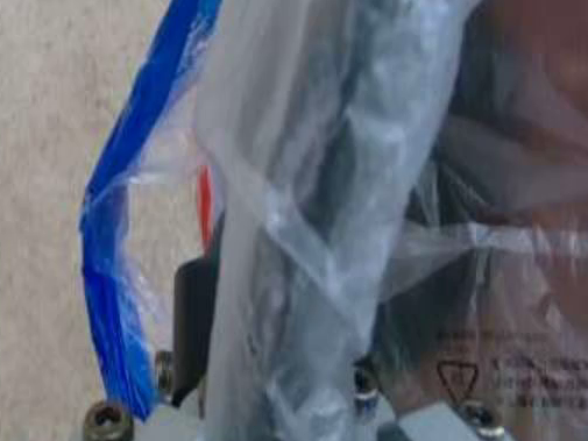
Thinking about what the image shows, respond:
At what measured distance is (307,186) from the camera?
7.2cm

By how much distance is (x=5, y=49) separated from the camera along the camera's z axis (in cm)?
38.3

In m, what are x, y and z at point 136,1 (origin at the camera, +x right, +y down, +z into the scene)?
(-0.119, -0.125, 0.421)

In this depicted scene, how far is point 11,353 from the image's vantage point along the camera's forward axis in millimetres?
393

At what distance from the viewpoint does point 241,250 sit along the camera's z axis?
79 millimetres

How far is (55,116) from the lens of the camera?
39.8 centimetres

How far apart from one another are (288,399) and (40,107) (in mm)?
375

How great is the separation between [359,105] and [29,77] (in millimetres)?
383

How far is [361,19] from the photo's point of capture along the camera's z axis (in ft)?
0.23

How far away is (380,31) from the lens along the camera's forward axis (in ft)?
0.23

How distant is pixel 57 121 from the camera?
39.9cm

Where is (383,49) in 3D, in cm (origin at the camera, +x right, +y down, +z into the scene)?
(1.0, -1.5, 7.0)

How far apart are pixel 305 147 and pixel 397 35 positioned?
14 millimetres

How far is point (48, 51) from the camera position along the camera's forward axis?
0.40 m

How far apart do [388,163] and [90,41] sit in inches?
15.07

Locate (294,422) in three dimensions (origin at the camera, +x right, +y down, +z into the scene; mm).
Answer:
(0, 21, 78)

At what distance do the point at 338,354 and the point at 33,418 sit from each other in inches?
15.57
